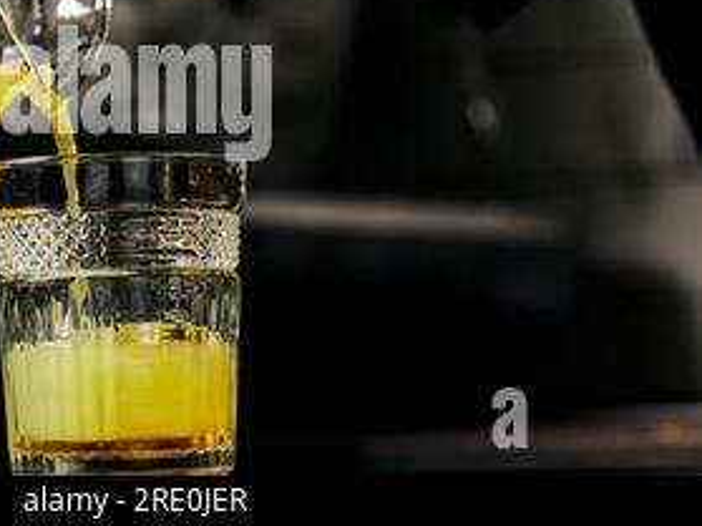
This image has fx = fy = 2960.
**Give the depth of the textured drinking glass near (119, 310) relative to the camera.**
0.93 meters.

